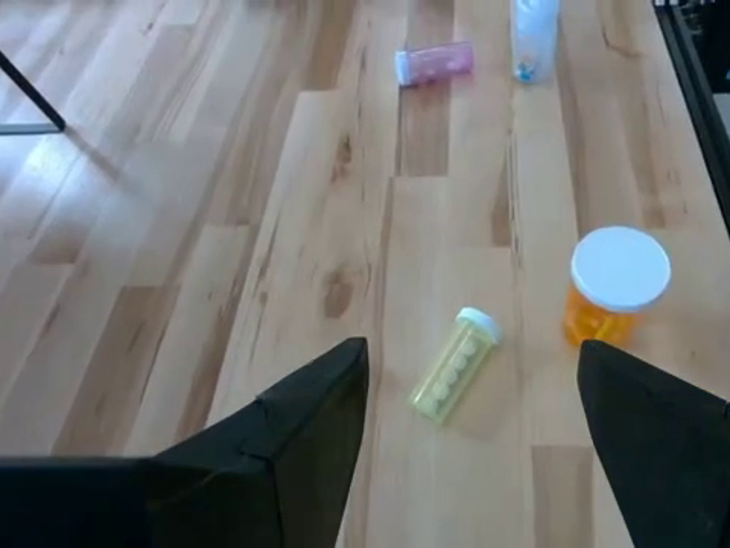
> Which is the closer one to the gripper tips, the translucent yellow-green bottle located at <476, 334> or the white cap located at <619, 264>?
closer: the white cap
> What vertical correction in the tool frame aligns the tool tip with the pink bottle located at <432, 63>?
Roughly 84 mm up.
> Need depth of the pink bottle located at <432, 63> from the camera.
Looks like 405 mm.
> Compared with the jaws, is the pink bottle located at <432, 63> on the left or the right?
It's left for the pink bottle located at <432, 63>.
